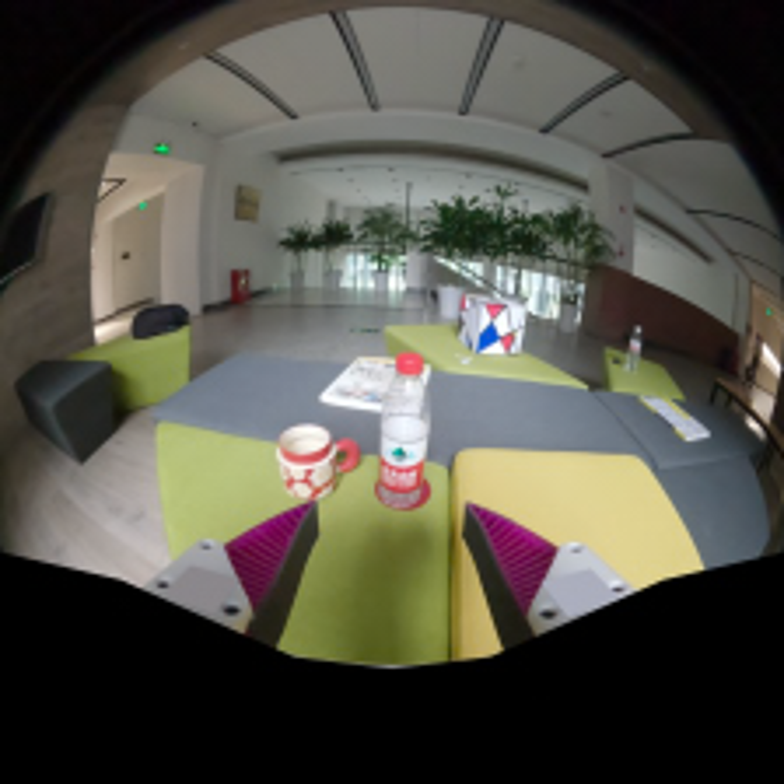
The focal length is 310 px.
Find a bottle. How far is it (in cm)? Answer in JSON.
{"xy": [400, 484], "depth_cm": 41.3}
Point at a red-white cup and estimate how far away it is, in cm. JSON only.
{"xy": [309, 463], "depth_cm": 41.1}
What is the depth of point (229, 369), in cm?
91.5
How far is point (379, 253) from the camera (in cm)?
596.9
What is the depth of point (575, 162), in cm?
324.8
